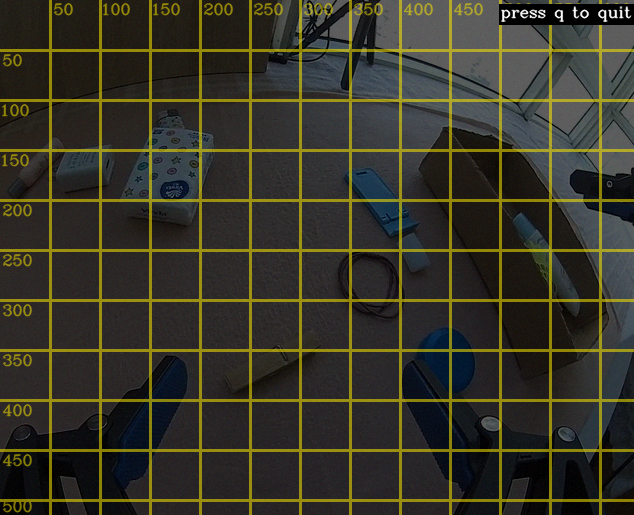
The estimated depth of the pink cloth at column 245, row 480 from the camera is 0.129 m.
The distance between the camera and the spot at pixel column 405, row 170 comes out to 0.316 m.
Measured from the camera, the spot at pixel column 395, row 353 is 0.196 m away.
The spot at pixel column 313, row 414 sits 0.160 m from the camera.
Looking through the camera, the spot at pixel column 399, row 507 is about 0.137 m away.
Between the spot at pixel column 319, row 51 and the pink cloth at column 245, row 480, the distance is 0.613 m.
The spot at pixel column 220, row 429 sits 0.141 m from the camera.
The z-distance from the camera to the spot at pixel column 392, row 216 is 0.261 m.
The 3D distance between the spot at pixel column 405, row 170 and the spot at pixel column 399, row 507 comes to 0.315 m.
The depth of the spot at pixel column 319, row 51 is 0.466 m.
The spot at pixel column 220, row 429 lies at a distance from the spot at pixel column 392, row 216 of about 0.215 m.
